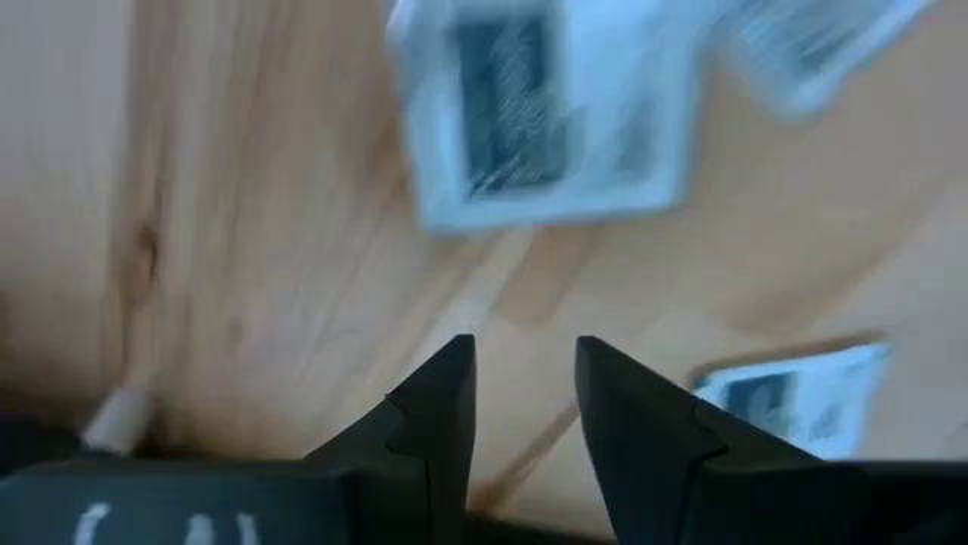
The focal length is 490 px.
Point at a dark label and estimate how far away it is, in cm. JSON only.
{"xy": [511, 127], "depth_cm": 10.0}
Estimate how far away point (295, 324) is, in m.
0.124
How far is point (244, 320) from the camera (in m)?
0.122
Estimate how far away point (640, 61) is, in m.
0.094
